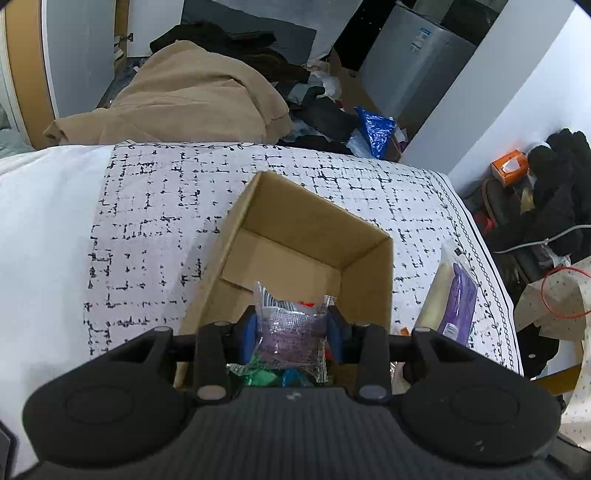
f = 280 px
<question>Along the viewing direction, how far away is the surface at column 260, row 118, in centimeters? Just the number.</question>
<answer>63.1</answer>
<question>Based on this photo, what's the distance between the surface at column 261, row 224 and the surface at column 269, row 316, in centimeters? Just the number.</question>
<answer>18.4</answer>
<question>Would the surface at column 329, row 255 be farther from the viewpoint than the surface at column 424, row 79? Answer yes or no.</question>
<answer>No.</answer>
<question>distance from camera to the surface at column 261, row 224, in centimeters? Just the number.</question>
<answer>30.7</answer>
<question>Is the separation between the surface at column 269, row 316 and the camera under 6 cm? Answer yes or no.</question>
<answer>No.</answer>
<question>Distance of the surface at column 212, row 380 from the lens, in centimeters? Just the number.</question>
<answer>6.4</answer>
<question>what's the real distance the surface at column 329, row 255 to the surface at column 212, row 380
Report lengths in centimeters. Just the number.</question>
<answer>27.0</answer>
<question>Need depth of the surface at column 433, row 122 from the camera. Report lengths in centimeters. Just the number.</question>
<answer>85.4</answer>
